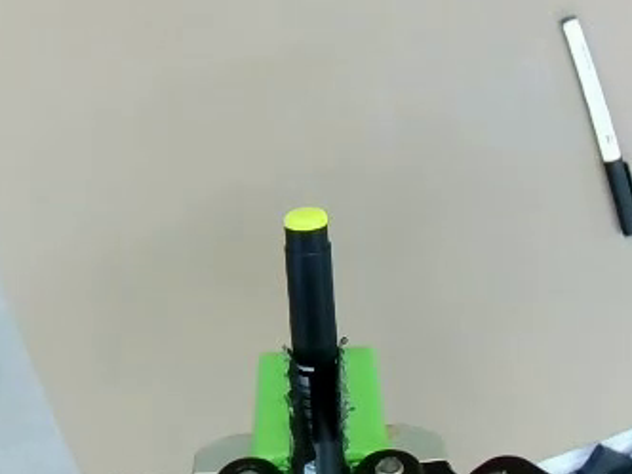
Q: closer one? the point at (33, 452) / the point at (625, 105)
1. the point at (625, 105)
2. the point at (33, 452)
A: 1. the point at (625, 105)
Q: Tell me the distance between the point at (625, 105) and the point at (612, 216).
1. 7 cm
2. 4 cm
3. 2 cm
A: 1. 7 cm
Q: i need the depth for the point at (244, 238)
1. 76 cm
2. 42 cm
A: 2. 42 cm
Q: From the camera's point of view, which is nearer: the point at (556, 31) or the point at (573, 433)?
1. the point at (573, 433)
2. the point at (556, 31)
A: 2. the point at (556, 31)
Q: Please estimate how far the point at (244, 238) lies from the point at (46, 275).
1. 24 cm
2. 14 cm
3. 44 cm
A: 2. 14 cm
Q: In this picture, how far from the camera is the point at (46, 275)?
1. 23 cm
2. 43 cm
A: 2. 43 cm
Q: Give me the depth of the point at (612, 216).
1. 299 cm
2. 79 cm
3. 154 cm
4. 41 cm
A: 4. 41 cm
